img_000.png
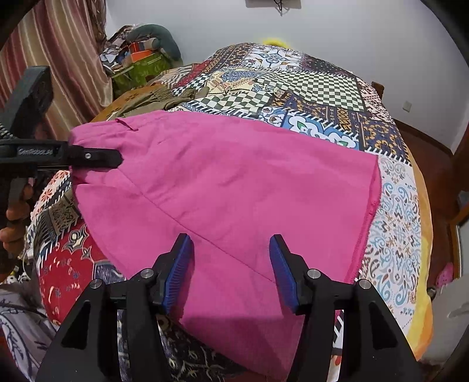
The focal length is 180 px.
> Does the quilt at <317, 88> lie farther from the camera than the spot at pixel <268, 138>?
Yes
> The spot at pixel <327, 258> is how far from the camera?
12.2 centimeters
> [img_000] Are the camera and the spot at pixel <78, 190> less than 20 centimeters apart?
Yes
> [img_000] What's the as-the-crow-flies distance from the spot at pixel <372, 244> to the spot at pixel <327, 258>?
6.7 centimeters
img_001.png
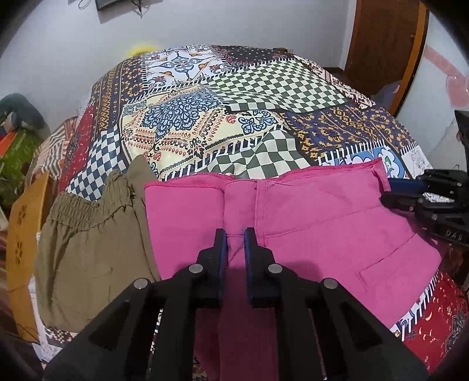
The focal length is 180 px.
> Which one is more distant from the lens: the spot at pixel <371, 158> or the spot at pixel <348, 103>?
The spot at pixel <348, 103>
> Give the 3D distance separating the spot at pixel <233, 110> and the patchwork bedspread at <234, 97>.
4.9 centimeters
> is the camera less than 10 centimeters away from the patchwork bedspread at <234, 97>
No
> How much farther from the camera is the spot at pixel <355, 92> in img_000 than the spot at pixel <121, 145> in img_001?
9.1 centimeters
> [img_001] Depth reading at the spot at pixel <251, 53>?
38.4 centimeters
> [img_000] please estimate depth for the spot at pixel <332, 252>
12.6 centimeters
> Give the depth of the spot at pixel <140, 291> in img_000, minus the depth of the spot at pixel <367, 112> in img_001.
-20.3 centimeters
